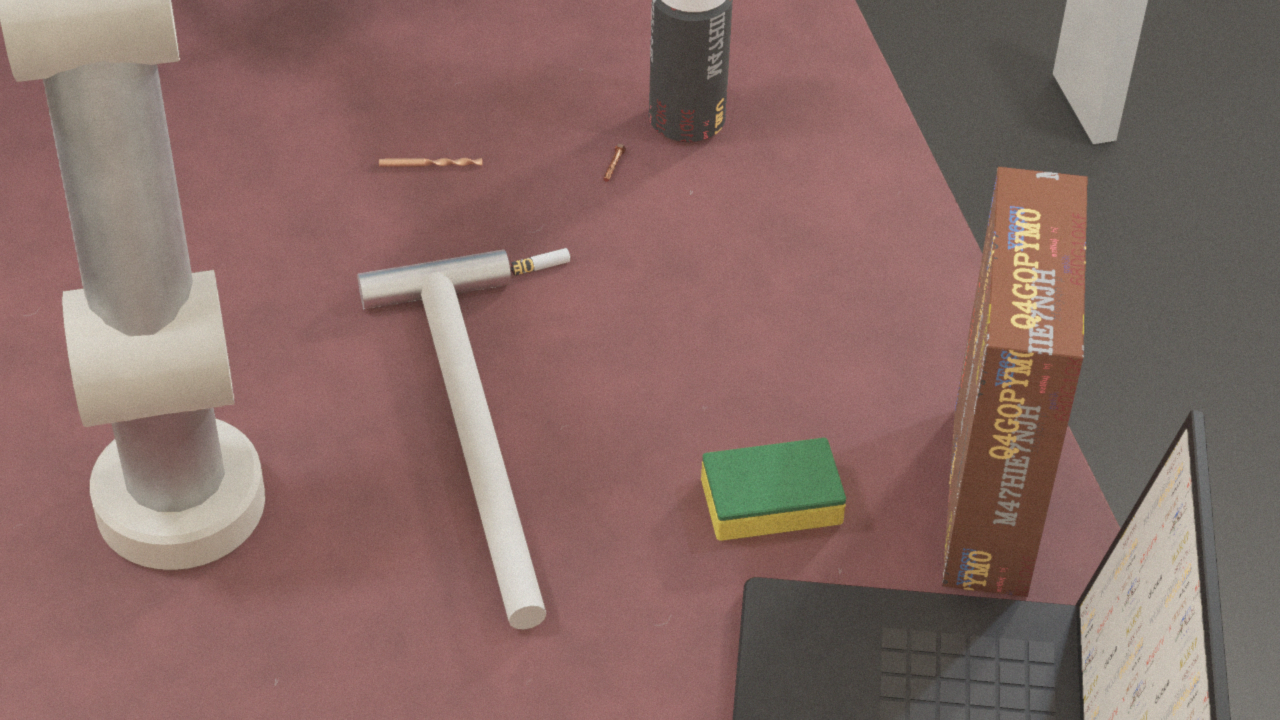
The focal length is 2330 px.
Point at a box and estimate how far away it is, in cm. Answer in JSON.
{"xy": [1016, 380], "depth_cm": 140.4}
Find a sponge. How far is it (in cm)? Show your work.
Position in the image: (772, 488)
Edge pixels: (706, 497), (840, 479)
Span in pixels = sqrt((840 - 706)^2 + (497 - 479)^2) = 135 px
True span: about 9.3 cm
Depth = focal length * true span / span in pixels = 2330 * 9.3 / 135 = 160.5 cm
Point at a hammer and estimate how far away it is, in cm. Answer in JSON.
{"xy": [469, 407], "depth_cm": 162.7}
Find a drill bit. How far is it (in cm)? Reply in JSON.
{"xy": [426, 162], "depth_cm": 182.8}
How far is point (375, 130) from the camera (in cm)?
185.8
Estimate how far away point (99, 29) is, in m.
1.326
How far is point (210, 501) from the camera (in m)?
1.554
